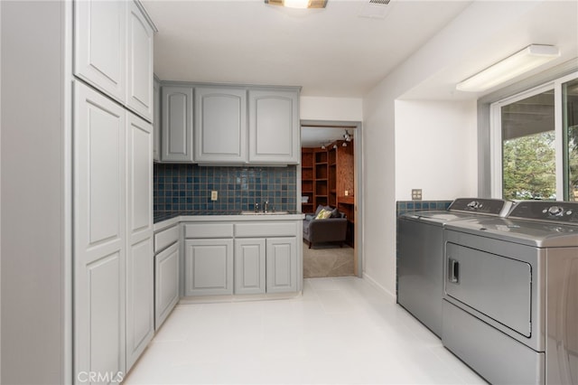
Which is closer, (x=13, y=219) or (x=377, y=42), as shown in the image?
(x=13, y=219)

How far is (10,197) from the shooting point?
107 centimetres

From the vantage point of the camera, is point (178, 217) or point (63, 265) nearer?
point (63, 265)

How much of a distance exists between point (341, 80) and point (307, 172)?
5.24 m

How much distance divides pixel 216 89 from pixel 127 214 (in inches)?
77.4

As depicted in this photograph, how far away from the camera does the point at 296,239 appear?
2.95 metres

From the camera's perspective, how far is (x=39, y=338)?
1089 millimetres

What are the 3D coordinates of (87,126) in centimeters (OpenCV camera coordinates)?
(-87, -29, 120)

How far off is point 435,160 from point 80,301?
290 centimetres

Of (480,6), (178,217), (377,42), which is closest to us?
(480,6)

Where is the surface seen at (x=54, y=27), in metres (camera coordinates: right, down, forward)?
(-0.90, -0.64, 1.08)

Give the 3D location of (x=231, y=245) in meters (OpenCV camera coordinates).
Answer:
(-0.58, 0.54, 2.85)

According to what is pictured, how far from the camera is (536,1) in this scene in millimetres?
1356

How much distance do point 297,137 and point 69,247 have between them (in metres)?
2.46

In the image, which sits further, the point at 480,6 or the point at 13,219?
the point at 480,6

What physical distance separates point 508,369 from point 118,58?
264 cm

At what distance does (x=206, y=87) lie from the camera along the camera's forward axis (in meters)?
3.09

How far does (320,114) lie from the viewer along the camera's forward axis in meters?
3.59

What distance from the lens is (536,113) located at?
2.25 meters

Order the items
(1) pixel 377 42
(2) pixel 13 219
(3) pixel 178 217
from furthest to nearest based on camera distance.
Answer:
(3) pixel 178 217, (1) pixel 377 42, (2) pixel 13 219

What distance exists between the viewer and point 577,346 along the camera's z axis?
4.50ft

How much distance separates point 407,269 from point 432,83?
5.30 ft

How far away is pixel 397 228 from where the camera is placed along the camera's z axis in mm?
2701
